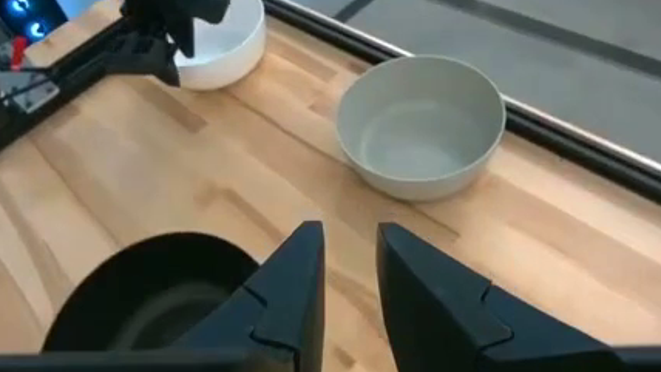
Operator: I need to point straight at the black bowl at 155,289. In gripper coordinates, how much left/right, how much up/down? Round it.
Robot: Move the gripper 13 centimetres to the left and 17 centimetres down.
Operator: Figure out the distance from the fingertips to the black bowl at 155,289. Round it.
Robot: 30 centimetres, roughly.
